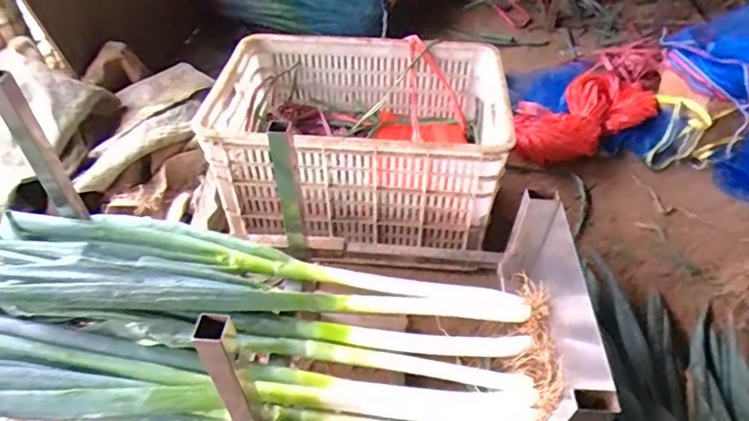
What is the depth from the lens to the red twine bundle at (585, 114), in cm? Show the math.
Opposite edges: (515, 153), (651, 91)
Real span across the view ≈ 37.2 cm
Span in pixels = sqrt((651 - 515)^2 + (153 - 91)^2) = 149 px
Focal length ≈ 510 px
Distance from the camera = focal length * real span / span in pixels = 510 * 37.2 / 149 = 127.3 cm
